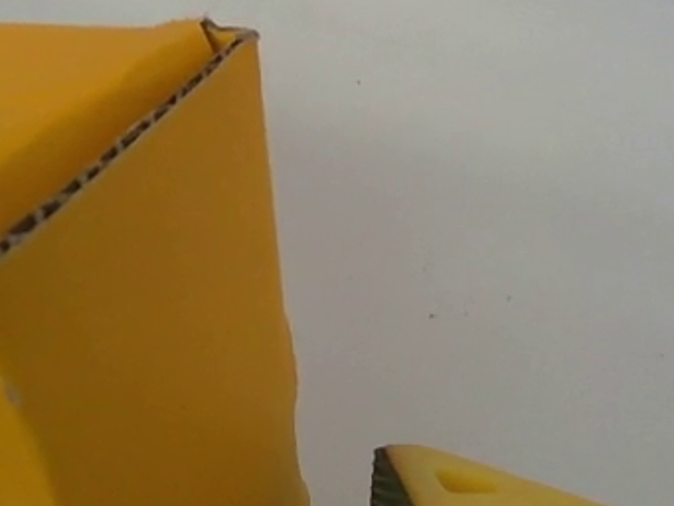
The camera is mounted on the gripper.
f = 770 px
Say whether the surface at column 497, row 423 sits closer to the lens than the surface at column 447, row 208 does.
yes

Along the viewing direction, how far away is the surface at column 188, row 2 (centimetres)?
35.1 centimeters

Of the surface at column 623, row 107 and the surface at column 449, row 265, which sits deeper in the scene?
the surface at column 623, row 107

Range to the surface at column 609, row 461 (centimetres)?
24.5 centimeters

What's the z-distance of the surface at column 540, row 68 from the camera (centimetres)?
33.8 centimeters

